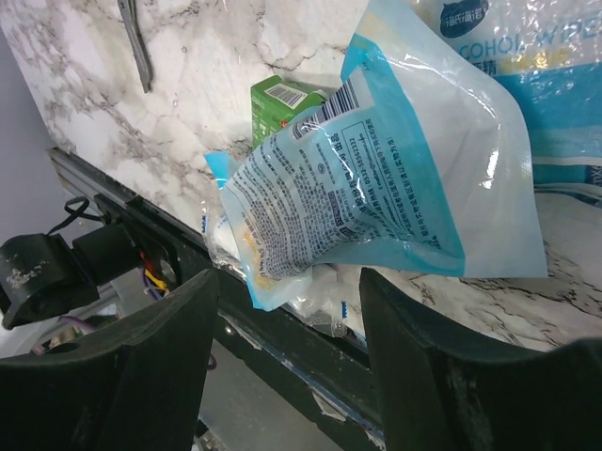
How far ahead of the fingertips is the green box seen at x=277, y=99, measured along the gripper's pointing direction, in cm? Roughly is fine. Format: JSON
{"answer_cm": 6}
